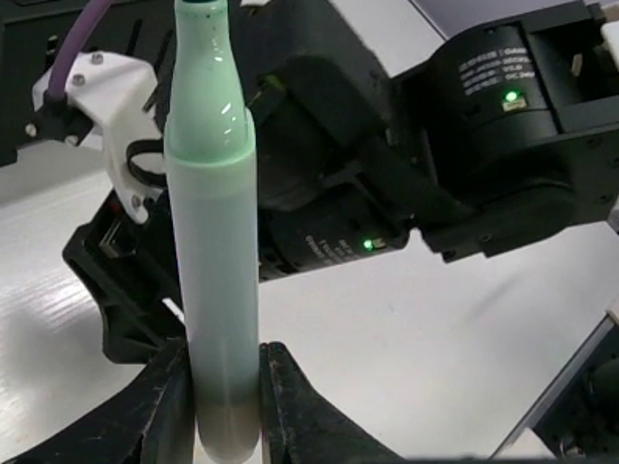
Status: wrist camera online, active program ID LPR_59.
**Question:** How far is the point at (415, 209) from where the picture was taken? (in metres)
**Answer:** That's 0.237 metres.

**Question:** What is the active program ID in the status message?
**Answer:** The active program ID is LPR_59.

**Question:** Is the point at (27, 380) or the light green marker near (214, 215) the nearer one?
**Answer:** Closer: the light green marker near (214, 215)

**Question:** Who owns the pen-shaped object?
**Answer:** Can't tell from the photo.

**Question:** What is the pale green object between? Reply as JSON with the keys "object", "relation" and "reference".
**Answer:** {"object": "pale green pen-shaped object", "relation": "between", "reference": "two dark gripper fingers"}

**Question:** I want to know how far the point at (186, 215) is from the camera. (in metres)
**Answer:** About 0.095 metres.

**Question:** The point at (336, 91): less than 0.4 metres from camera?
**Answer:** Yes

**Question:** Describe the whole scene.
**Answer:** A pale green, pen-shaped object stands upright between two dark gripper fingers. Behind it is a black robot arm with small green lights, above a white surface. A purple cable runs to a white bracket at the upper left.

